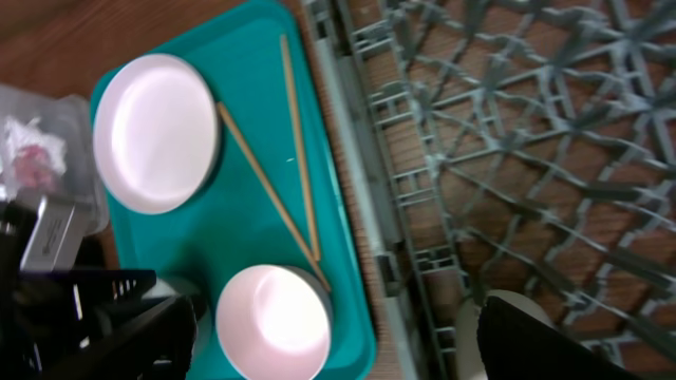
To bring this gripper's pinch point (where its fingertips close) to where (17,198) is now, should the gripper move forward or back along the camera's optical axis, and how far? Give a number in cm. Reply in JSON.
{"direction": "forward", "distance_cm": 8.2}

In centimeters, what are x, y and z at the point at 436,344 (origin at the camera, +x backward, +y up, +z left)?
(-30.3, -13.9, -9.0)

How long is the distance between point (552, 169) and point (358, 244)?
182mm

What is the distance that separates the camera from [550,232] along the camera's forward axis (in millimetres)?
279

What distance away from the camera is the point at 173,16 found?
1.353ft

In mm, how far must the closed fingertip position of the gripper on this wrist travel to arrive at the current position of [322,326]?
277

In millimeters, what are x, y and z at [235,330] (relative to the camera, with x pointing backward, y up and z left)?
(-353, -147, 103)

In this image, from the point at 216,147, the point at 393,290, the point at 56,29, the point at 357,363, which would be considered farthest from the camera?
the point at 56,29

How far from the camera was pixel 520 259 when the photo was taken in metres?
0.288

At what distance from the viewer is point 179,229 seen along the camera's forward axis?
1.354 ft

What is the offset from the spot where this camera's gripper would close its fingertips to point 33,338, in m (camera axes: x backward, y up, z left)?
(-0.078, -0.041, 0.153)

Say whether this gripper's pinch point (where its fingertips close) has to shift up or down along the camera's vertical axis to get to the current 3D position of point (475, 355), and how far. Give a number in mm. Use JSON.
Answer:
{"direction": "down", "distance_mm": 76}

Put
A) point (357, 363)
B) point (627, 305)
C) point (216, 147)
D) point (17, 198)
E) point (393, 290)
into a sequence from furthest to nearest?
point (216, 147) → point (357, 363) → point (627, 305) → point (393, 290) → point (17, 198)

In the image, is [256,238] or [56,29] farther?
[56,29]

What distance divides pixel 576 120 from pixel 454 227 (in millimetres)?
127

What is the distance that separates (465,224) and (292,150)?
0.609 feet

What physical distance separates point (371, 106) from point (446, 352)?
0.751 feet

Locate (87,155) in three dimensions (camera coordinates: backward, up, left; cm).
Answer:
(-45.2, 4.4, 33.0)

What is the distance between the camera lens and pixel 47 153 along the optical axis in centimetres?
44.6

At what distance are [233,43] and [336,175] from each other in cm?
19.4

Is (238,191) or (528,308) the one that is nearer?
(528,308)

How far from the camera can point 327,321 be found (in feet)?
0.997

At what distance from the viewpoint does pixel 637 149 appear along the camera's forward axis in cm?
25.2

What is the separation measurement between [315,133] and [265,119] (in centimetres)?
6.1

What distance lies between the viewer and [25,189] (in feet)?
0.595

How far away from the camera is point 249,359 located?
34.6cm

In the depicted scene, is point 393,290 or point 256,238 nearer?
point 393,290
